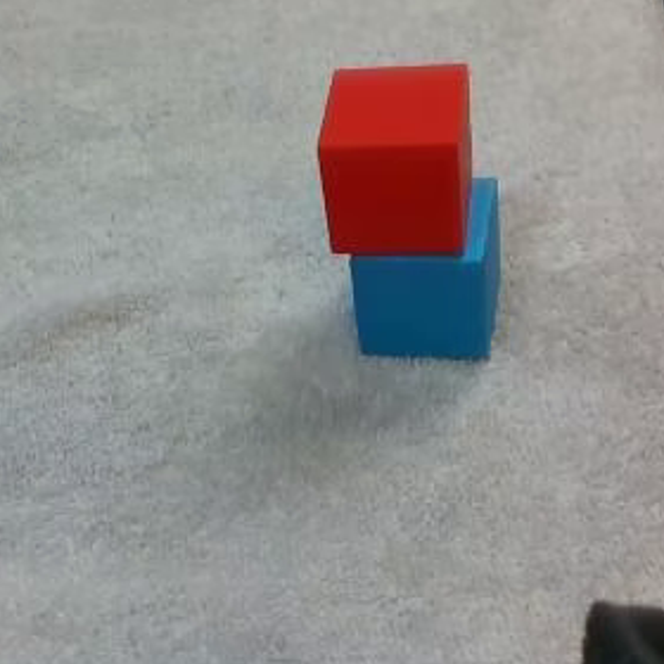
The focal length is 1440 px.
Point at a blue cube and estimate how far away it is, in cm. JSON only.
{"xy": [420, 304], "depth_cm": 43.0}
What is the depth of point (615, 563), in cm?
38.5
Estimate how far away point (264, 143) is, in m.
0.528
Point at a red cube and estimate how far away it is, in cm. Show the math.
Position in the image: (394, 138)
Opposite edges: (392, 66), (397, 251)
Span in pixels = sqrt((397 - 392)**2 + (251 - 66)**2) = 185 px
Physical span ~ 5.3 cm
Distance from the camera = focal length * physical span / span in pixels = 1440 * 5.3 / 185 = 41.3 cm
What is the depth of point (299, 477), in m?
0.420
